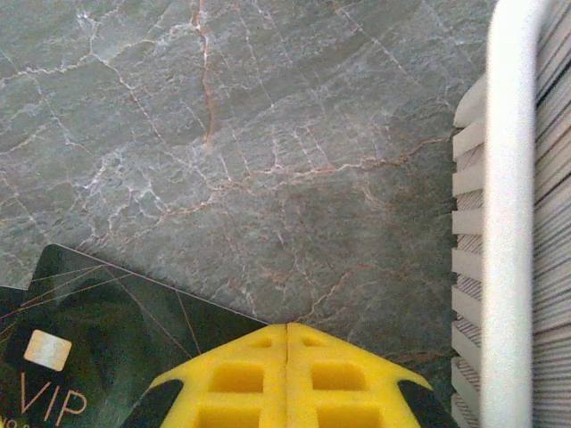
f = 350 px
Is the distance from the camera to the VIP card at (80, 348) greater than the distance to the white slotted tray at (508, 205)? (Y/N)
Y

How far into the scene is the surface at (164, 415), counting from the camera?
It's about 0.055 meters away.

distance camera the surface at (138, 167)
Depth: 0.099 meters.

